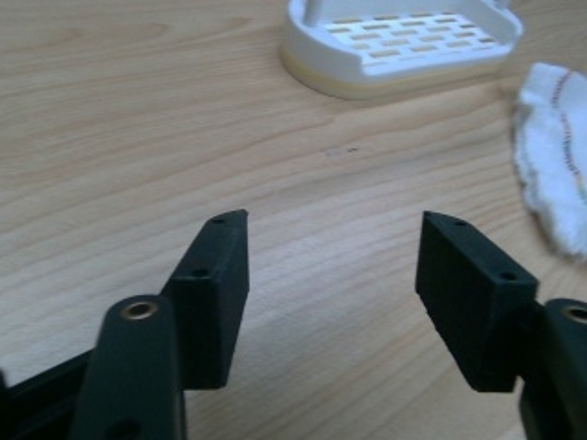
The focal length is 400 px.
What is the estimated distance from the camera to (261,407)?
111 mm

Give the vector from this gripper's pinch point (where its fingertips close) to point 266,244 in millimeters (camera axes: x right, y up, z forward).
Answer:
(-20, -7, 34)

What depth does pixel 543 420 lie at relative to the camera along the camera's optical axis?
0.06 m

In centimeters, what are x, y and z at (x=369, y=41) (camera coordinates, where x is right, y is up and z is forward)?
(4.4, 10.3, 22.8)

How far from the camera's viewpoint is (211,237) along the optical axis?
86 millimetres

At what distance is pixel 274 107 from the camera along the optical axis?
0.19 meters

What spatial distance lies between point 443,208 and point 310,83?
0.302 feet

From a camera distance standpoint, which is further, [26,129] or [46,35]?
[46,35]

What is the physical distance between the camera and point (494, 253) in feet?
0.26

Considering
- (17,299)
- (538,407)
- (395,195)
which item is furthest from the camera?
(395,195)

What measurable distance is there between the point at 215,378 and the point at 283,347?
0.05 m

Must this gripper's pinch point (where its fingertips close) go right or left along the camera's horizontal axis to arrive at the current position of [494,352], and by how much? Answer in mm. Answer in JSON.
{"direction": "right", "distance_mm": 26}

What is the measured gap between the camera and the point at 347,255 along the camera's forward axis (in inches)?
5.88

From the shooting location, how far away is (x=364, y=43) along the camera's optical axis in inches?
8.87

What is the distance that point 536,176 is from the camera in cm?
19.7

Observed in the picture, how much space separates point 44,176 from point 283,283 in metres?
0.09

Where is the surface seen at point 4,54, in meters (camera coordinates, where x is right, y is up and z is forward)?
(-0.130, 0.075, 0.179)

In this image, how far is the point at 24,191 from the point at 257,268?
0.09 meters

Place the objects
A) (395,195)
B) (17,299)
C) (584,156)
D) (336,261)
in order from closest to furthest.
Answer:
1. (17,299)
2. (336,261)
3. (395,195)
4. (584,156)

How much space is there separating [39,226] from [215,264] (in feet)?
0.29

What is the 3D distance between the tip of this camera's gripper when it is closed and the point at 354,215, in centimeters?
5.3

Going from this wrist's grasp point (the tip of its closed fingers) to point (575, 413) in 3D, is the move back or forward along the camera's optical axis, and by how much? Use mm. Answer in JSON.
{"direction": "back", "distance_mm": 61}

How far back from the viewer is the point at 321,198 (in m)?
0.16

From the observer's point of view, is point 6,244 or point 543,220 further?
point 543,220

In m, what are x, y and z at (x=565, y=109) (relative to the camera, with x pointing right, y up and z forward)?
(0.164, 0.067, 0.236)

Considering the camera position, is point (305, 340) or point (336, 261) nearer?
point (305, 340)

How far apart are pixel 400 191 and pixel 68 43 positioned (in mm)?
174
